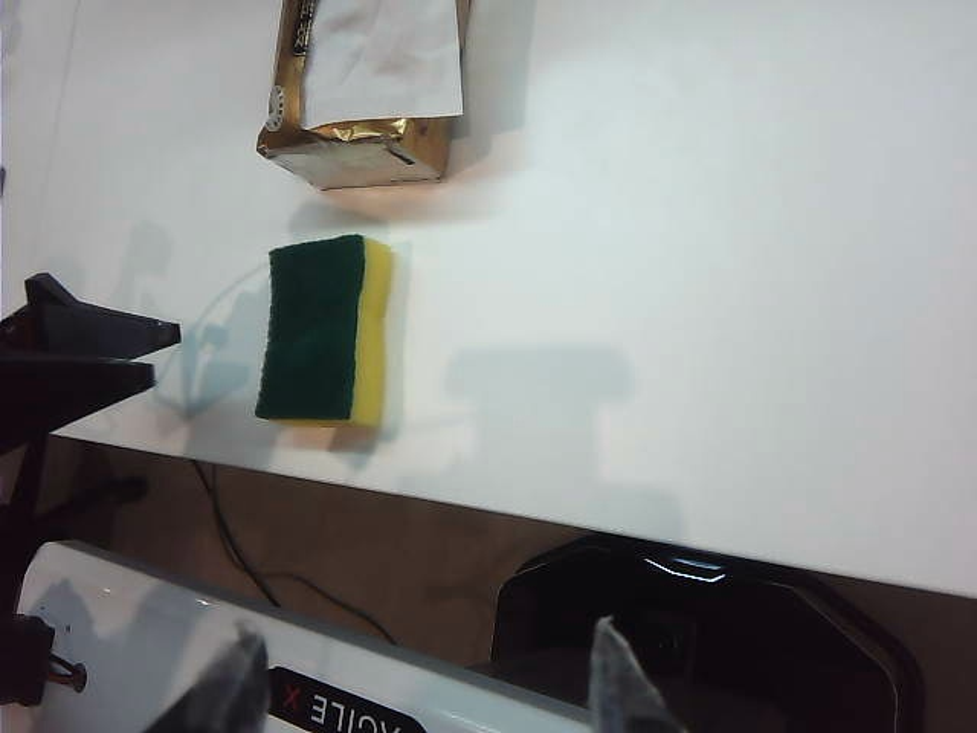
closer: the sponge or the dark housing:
sponge
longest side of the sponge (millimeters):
103
